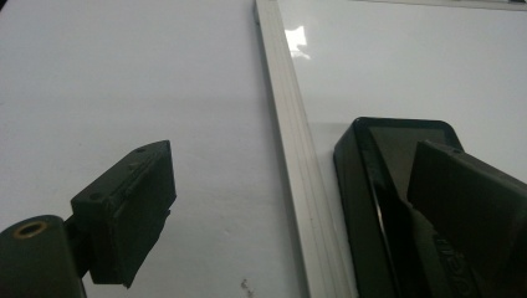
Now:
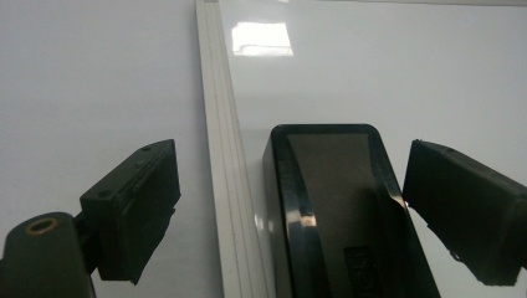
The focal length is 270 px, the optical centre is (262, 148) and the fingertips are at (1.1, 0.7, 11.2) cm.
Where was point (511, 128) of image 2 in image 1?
out of view
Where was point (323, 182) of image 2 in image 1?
[407, 172]
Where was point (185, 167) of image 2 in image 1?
[254, 155]
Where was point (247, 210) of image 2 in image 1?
[321, 197]
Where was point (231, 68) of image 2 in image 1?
[295, 68]
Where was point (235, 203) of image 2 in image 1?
[309, 190]
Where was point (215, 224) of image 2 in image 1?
[292, 208]
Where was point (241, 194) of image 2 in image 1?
[314, 182]
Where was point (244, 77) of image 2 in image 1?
[307, 76]
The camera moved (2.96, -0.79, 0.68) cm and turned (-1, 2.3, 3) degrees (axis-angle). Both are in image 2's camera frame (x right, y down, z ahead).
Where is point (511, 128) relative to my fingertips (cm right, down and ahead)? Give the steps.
Match in image 1: out of view, so can't triangulate
Depth by eye: about 17.8 cm
Right of the camera: about 16.6 cm
Down from the camera: about -1.3 cm
From the fingertips = (right, down, depth) - fingertips = (16.6, -1.3, 17.8) - (1.1, 0.7, 11.2) = (15.5, -2.0, 6.6) cm
Between the fingers? no
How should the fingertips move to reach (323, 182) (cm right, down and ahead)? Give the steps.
Match in image 1: (407, 172)
Lens distortion: small
With the camera's turn undone = (407, 172) rotated by (1, -2.3, -3) degrees = (394, 160)
Parallax in x = 394 - 323 = 71 px
Pixels from centre = 394 - 262 = 132 px
Depth = (focal length * move right - pixels from centre * move ahead) / parallax = (270 * 2.96 - 132 * 0.68) / 71 = (799.2 - 89.76) / 71 = 709.44 / 71 = 10.0 cm
Right of the camera = (x - centre x) * depth / focal length = (323 - 262) * 10.0 / 270 = 2.3 cm
Down from the camera = (y - centre y) * depth / focal length = (182 - 148) * 10.0 / 270 = 1.3 cm
From the fingertips = (right, down, depth) - fingertips = (2.3, 1.3, 10.0) - (1.1, 0.7, 11.2) = (1.2, 0.6, -1.2) cm
Between the fingers? yes
